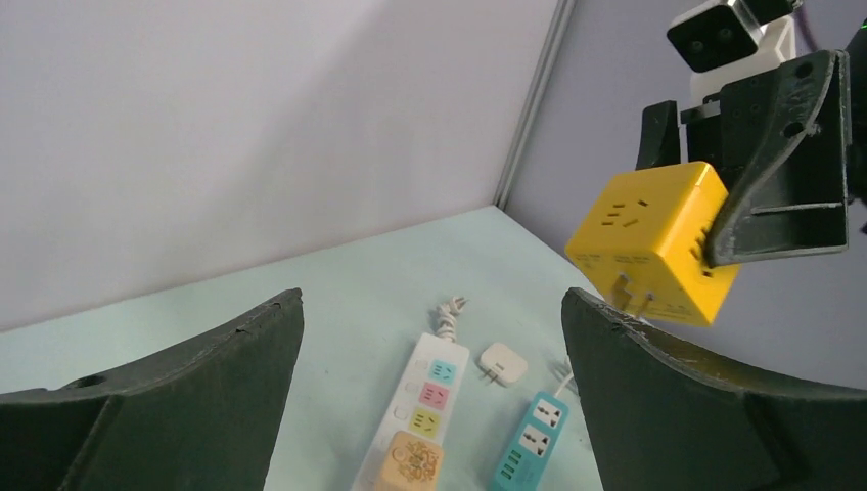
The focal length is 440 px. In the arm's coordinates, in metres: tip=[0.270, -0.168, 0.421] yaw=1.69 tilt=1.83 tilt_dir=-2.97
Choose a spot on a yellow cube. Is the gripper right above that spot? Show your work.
Yellow cube: pixel (633, 250)
Going straight down, the gripper lands: below the image
Offset right in the image ≈ 0.094 m
Offset up in the image ≈ 0.054 m
Image right, in the arm's axes = (cos(yaw), sin(yaw)) = (cos(1.69), sin(1.69)) = (-0.119, 0.993)
Image up, in the arm's axes = (-sin(yaw), cos(yaw)) = (-0.993, -0.119)
Move = offset right · image right + offset up · image up = 0.094 · (-0.119, 0.993) + 0.054 · (-0.993, -0.119) = (-0.065, 0.087) m
Target = tip + move = (0.270, -0.168) + (-0.065, 0.087) = (0.205, -0.081) m
Length of the move = √((-0.065)² + 0.087²) = 0.109 m
Lined up (within 0.02 m)? 0.109 ≥ 0.02, so no
